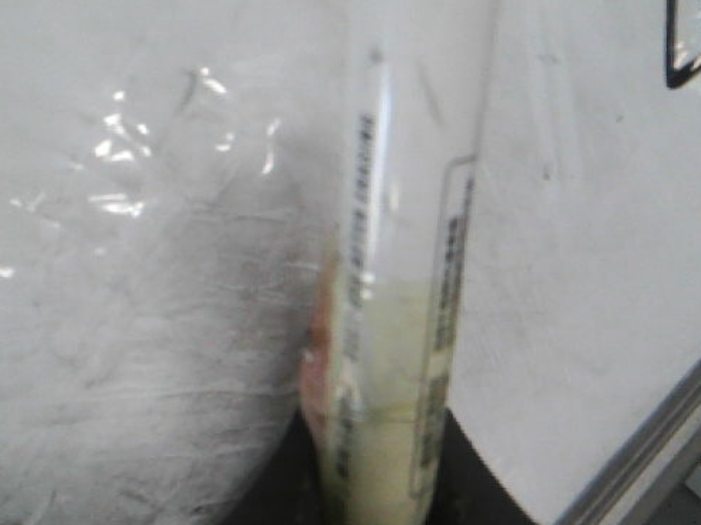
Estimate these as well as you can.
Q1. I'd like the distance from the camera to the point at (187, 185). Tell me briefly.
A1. That's 113 millimetres.

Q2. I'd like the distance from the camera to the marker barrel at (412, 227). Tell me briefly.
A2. That's 65 millimetres.

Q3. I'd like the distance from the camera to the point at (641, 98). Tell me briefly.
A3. That's 165 millimetres.

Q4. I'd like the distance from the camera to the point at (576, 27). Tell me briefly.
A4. That's 152 millimetres.

